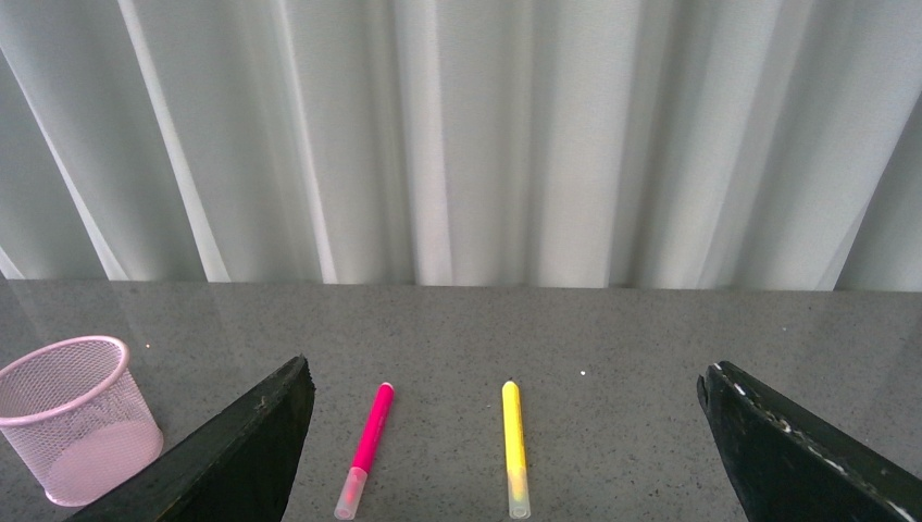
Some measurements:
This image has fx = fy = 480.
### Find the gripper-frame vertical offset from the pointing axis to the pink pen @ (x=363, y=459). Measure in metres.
Move the gripper 0.265 metres down.

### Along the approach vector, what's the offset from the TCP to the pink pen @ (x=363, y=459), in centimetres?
About 18.2 centimetres.

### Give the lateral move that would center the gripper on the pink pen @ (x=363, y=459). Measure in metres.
0.090 metres left, more or less.

